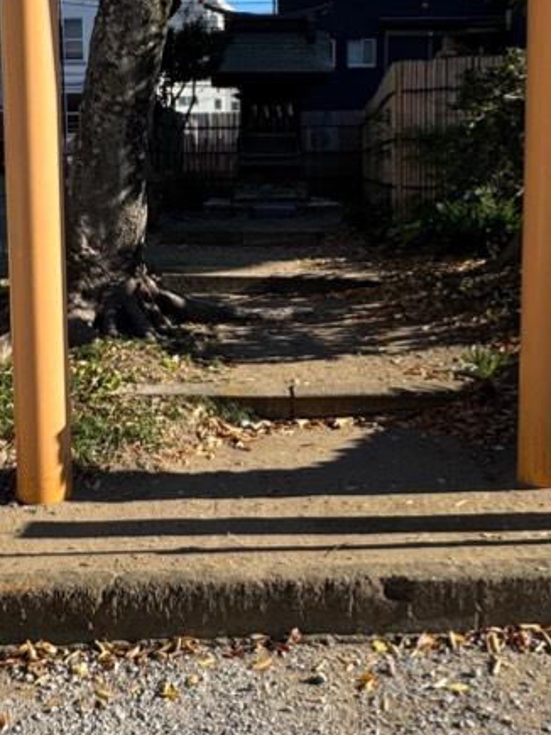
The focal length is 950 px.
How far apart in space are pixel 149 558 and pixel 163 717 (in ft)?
2.22

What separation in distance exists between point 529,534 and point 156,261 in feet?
28.0

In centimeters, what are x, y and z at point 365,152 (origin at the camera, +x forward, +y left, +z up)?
(1921, -185, 440)

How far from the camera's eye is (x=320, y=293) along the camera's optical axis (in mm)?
9867

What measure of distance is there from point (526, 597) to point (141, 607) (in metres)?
1.41

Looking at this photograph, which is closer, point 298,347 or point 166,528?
point 166,528

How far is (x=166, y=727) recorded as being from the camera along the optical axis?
312 centimetres

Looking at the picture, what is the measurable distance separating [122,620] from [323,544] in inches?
32.5

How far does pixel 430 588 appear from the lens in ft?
11.8

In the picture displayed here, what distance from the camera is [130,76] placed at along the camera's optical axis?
6.80 meters

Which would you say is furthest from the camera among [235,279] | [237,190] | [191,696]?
[237,190]

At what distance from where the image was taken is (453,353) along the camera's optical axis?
6915 millimetres

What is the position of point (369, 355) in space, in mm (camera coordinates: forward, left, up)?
(7015, -686, 95)

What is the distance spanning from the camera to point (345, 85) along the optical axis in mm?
26351

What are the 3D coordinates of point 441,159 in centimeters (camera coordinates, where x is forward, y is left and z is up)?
(972, -172, 215)

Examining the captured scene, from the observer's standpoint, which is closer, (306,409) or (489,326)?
(306,409)

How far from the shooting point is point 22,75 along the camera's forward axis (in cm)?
384

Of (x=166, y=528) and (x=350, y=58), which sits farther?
(x=350, y=58)

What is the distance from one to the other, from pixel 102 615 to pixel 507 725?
1438 millimetres

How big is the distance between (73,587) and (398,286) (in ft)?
21.7

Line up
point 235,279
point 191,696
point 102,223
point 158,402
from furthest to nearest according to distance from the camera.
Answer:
point 235,279
point 102,223
point 158,402
point 191,696

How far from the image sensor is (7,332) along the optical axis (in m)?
6.94

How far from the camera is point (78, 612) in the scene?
3555 millimetres
